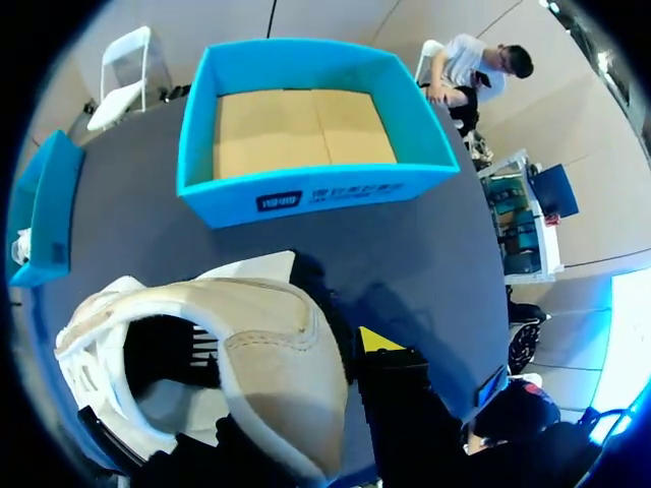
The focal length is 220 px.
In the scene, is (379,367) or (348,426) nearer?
(379,367)

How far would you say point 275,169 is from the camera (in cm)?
32.8

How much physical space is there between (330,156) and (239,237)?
212mm

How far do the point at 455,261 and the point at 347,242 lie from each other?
10.16 inches

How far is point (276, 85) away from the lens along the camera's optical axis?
0.336 metres

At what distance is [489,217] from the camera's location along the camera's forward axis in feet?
1.669

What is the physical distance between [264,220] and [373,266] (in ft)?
0.639

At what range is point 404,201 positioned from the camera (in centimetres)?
40.5

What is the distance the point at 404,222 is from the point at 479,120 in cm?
241.6

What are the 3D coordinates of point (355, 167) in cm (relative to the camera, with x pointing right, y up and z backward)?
(1.7, 8.9, -21.8)

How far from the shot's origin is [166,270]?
9.96 inches

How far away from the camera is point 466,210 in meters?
0.469

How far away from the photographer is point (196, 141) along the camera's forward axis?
20.0cm

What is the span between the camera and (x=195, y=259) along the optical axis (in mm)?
273

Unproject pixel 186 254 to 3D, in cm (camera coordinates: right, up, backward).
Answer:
(-23.5, -0.7, -26.9)

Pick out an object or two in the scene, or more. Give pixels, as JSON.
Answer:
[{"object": "shoe", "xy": [270, 356]}]

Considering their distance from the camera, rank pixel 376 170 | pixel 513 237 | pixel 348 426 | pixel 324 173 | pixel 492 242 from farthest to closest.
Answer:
1. pixel 513 237
2. pixel 492 242
3. pixel 348 426
4. pixel 376 170
5. pixel 324 173

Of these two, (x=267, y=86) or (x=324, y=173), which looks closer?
(x=324, y=173)
